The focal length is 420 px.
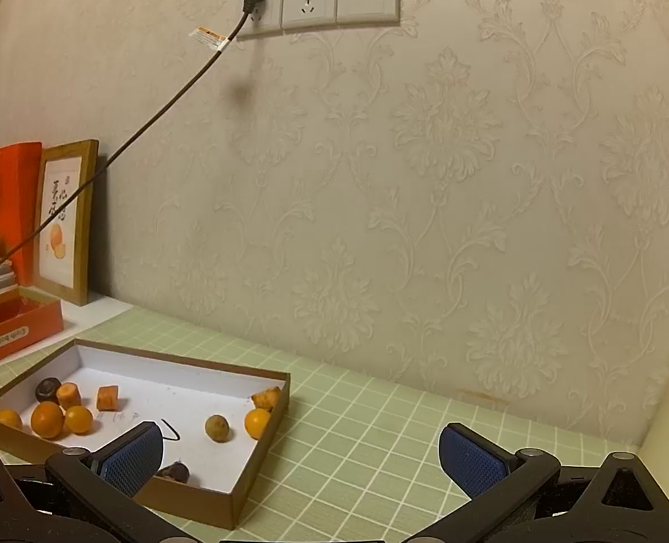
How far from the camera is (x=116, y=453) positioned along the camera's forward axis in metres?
0.089

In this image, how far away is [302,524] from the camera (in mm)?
320

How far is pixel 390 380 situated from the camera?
0.605 m

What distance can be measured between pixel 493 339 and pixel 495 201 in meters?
0.180

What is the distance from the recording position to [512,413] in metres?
0.530

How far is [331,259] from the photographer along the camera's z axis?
60.9 cm

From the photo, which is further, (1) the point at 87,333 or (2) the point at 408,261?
(1) the point at 87,333

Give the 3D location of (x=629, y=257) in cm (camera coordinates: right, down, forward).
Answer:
(36.3, -3.0, 42.8)

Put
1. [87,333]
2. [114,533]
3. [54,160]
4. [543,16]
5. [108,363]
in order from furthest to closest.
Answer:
[54,160] > [87,333] > [108,363] > [543,16] > [114,533]

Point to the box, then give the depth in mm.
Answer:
(167, 380), 515 mm

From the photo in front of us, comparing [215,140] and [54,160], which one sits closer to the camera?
[215,140]

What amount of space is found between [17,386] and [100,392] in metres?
0.118

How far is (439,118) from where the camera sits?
50.2 centimetres

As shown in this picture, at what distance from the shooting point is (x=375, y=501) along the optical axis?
0.356 meters

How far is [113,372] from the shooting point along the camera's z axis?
0.527m

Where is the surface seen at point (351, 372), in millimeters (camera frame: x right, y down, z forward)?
(25, 143, 593)

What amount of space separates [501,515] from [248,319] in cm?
65.9

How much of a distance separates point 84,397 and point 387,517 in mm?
402

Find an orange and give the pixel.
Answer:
[258, 421]
